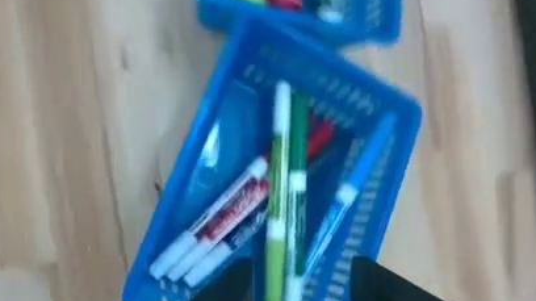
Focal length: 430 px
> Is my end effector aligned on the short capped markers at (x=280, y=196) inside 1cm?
no
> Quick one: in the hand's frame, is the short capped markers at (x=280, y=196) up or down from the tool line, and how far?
down by 2.8cm
